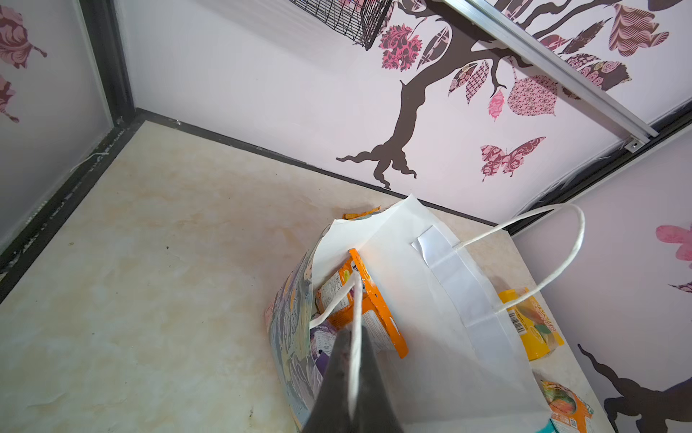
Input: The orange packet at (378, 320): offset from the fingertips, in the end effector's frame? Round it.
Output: Shift 4 cm to the right, 17 cm down and 15 cm forward.
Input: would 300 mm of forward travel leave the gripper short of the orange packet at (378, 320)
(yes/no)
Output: No.
